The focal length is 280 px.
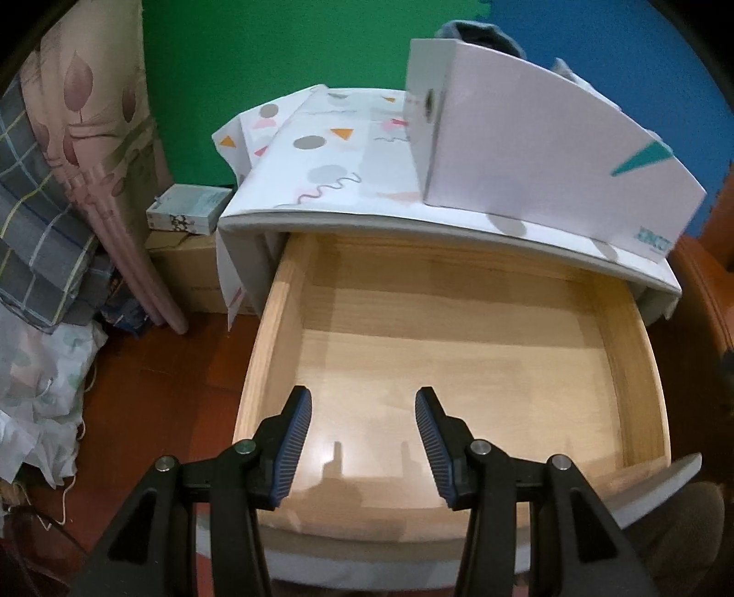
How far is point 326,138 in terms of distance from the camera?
23.4cm

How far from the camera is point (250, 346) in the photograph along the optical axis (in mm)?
612

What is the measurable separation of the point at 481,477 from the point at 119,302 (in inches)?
30.76

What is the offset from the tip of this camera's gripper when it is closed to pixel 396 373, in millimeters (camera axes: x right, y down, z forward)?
(32, 20, 126)

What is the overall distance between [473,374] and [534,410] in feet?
0.261

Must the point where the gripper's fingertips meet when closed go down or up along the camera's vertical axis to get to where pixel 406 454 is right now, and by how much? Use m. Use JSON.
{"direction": "down", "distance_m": 0.084}

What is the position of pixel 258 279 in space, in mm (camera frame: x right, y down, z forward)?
(-89, -30, 232)

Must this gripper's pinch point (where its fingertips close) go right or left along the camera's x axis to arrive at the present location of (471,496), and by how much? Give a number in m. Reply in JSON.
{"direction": "right", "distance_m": 0.029}

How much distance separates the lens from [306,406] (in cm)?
10.8

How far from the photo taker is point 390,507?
0.635 ft

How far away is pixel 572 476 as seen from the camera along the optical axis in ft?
0.173

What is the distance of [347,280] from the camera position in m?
0.311

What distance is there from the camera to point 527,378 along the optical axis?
0.253 metres

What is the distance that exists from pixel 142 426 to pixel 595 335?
0.892 metres

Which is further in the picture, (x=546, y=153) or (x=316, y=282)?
(x=316, y=282)

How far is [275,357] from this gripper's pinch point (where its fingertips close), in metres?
0.092

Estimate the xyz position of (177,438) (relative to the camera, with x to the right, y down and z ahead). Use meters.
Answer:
(-0.408, 0.273, 0.485)

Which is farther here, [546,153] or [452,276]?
[452,276]

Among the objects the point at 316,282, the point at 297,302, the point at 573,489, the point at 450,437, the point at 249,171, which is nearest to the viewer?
the point at 573,489

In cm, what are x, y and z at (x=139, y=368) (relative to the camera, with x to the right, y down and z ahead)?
(-58.2, 14.0, 56.1)

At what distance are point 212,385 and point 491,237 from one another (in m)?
0.612

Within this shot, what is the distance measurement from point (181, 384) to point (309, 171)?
1.936 feet

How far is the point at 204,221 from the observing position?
478 millimetres

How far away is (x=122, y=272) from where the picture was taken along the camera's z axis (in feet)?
1.378

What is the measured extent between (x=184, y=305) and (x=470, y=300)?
2.175 ft

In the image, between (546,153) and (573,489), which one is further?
(546,153)

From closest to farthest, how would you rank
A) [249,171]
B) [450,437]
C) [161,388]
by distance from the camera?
1. [450,437]
2. [249,171]
3. [161,388]
